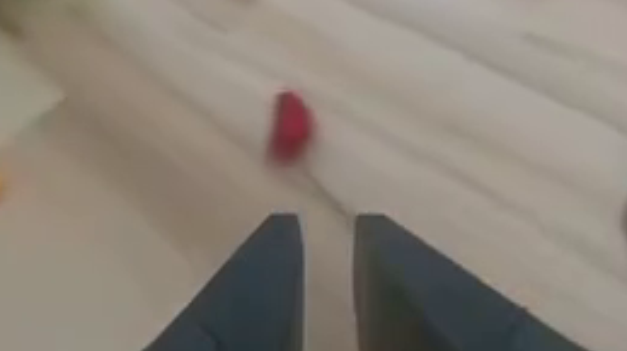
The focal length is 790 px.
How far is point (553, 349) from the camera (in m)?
0.07
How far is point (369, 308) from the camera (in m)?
0.09
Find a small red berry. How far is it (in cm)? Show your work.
Pixel: (294, 112)
Opposite edges: (288, 160), (297, 95)
Size in pixels = sqrt((297 - 288)**2 + (160 - 95)**2) = 66 px
True size ~ 2.6 cm
Depth = focal length * true size / size in pixels = 790 * 2.6 / 66 = 31.1 cm
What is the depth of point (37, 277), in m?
0.30
